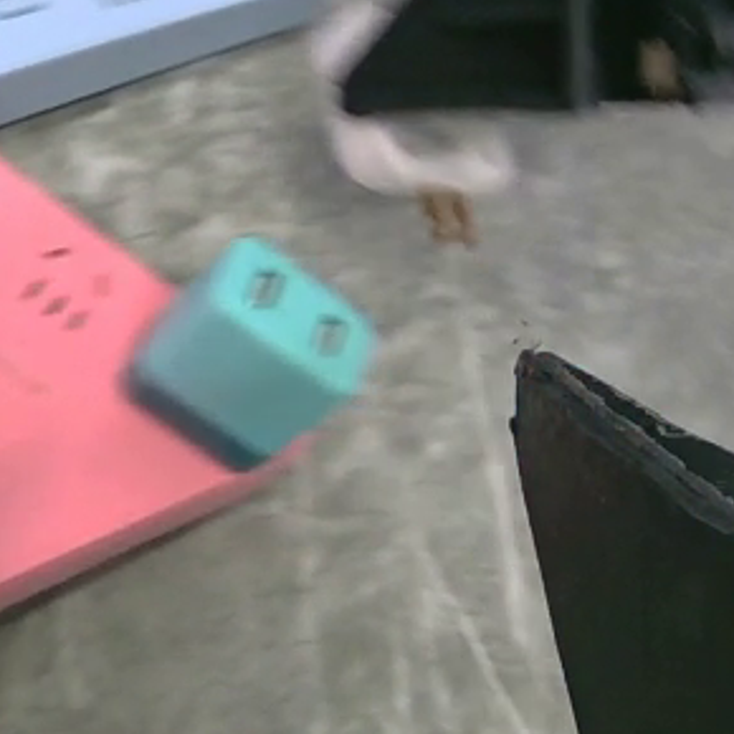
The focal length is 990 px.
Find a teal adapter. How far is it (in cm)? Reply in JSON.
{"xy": [251, 348], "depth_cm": 21.5}
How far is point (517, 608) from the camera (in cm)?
31.7
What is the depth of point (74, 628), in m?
0.244
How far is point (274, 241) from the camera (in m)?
0.330
